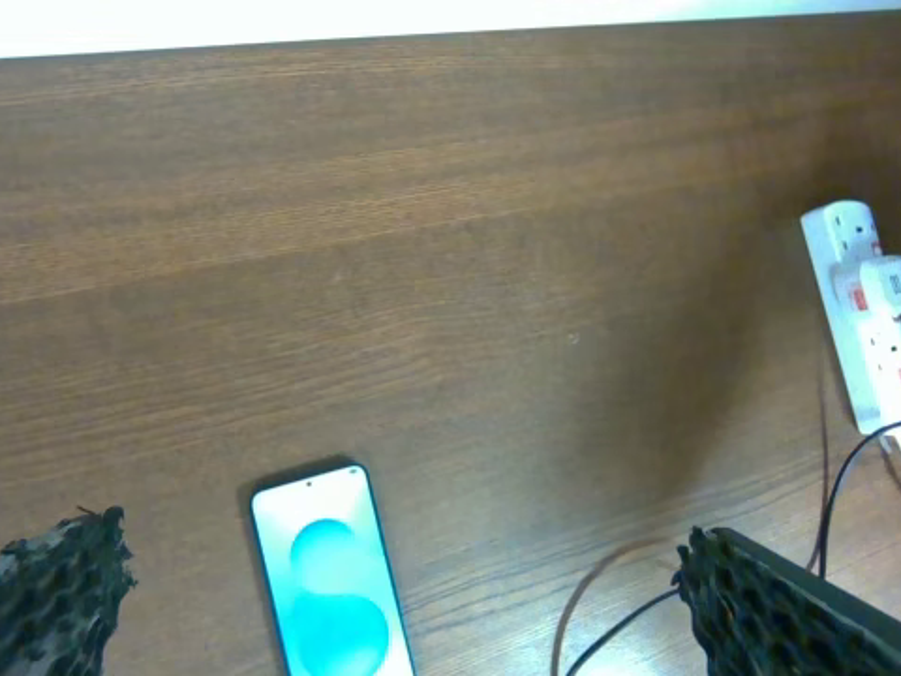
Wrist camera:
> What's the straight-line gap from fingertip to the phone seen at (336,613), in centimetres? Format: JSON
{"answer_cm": 31.0}
